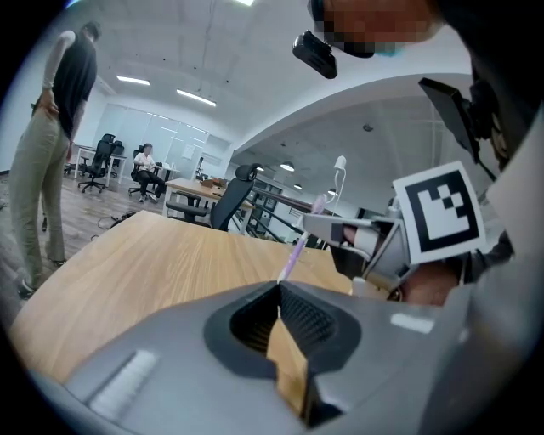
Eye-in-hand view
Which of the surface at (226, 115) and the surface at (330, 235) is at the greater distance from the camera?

surface at (226, 115)

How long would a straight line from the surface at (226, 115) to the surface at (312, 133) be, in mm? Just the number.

3018

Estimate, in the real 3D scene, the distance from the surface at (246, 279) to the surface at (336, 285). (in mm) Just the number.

315

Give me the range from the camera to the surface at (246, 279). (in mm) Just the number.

288

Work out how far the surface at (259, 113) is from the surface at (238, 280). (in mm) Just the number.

4656

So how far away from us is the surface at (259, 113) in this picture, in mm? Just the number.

3405

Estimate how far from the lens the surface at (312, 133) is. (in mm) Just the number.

3433

